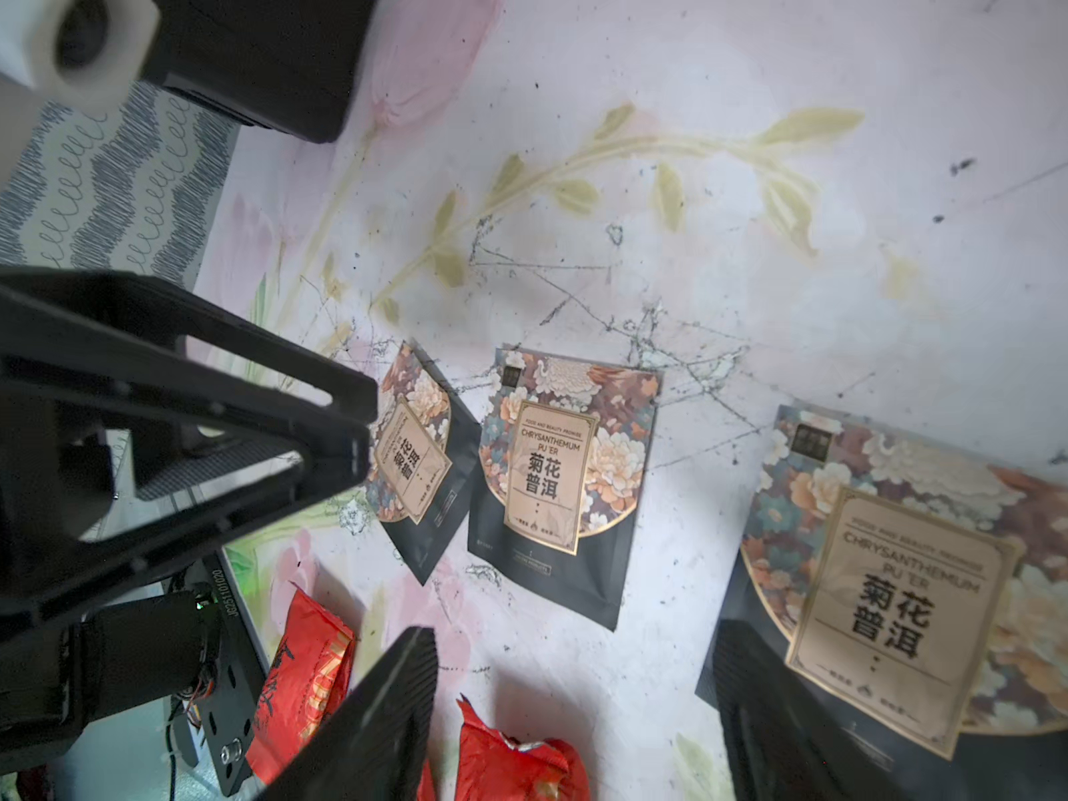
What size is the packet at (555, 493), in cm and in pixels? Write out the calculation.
Real size ~ 8.9 cm
Opposite edges: (537, 593), (579, 361)
Size in the image = sqrt((579 - 537)**2 + (593 - 361)**2) = 236 px
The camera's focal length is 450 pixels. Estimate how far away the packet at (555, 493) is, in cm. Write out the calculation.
Depth = focal length * real size / size in the image = 450 * 8.9 / 236 = 17.0 cm
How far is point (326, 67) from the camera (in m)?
0.28
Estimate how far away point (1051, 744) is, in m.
0.10
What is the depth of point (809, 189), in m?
0.14
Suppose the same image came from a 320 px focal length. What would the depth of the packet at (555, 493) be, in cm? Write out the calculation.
Depth = focal length * real size / size in the image = 320 * 8.9 / 236 = 12.1 cm
